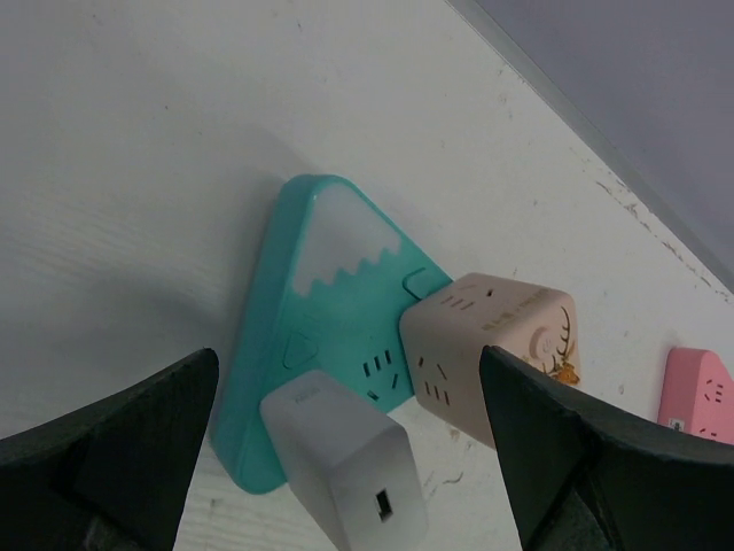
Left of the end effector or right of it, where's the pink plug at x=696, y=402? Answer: Right.
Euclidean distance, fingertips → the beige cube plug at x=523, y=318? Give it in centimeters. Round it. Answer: Approx. 7 cm.
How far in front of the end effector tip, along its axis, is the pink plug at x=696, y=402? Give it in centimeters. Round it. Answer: Approx. 9 cm.
